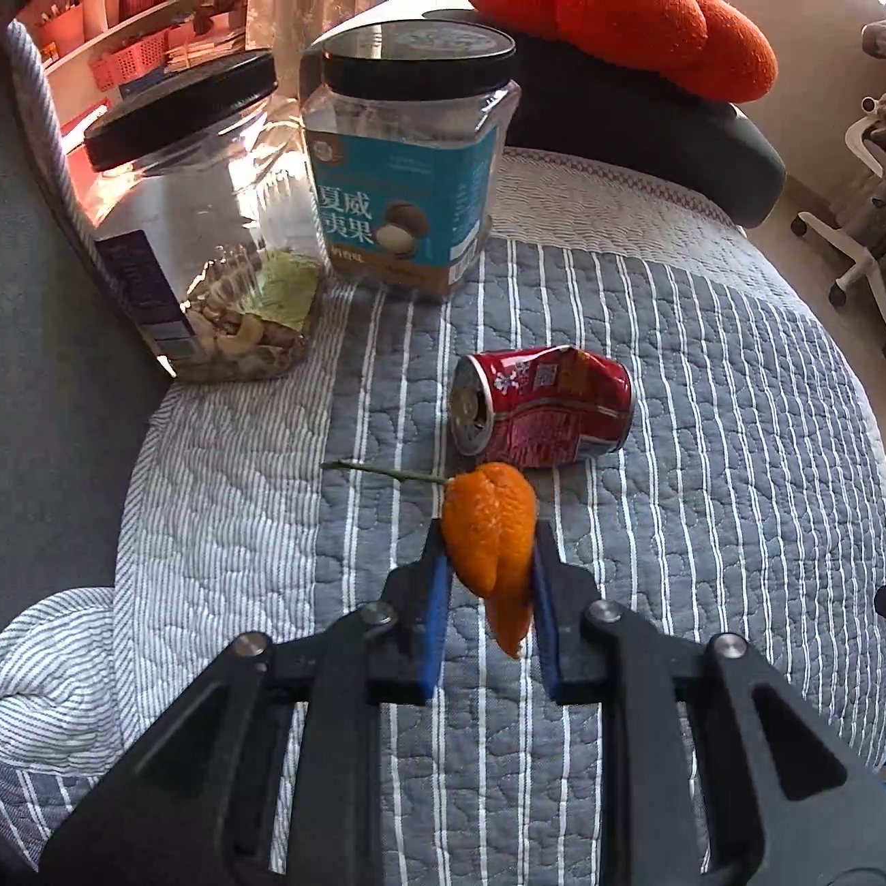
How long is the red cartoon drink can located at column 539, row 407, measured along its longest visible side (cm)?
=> 9.1
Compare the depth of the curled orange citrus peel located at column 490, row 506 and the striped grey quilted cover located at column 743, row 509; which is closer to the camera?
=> curled orange citrus peel
